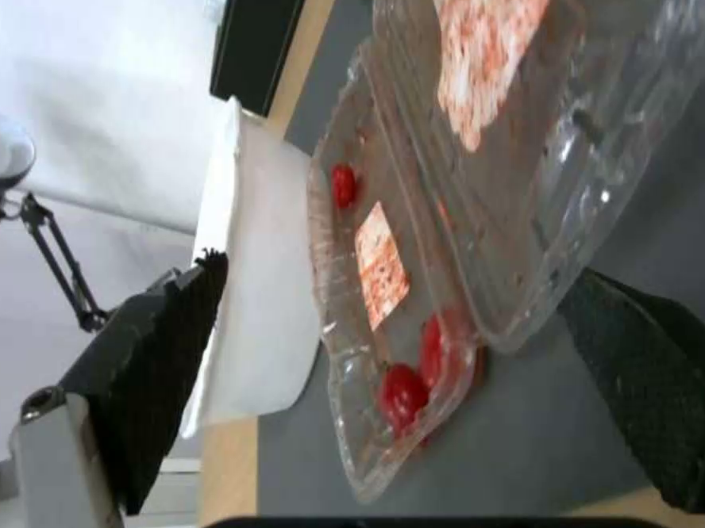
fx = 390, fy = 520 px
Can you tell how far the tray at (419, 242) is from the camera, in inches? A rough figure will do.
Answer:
8 inches
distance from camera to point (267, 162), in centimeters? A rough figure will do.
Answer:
31 centimeters
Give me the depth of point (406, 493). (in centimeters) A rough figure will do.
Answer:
20 centimeters
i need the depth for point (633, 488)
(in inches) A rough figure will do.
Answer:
5 inches
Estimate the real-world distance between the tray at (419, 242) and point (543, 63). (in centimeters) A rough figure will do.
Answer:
8 centimeters
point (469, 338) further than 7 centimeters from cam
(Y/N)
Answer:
Y
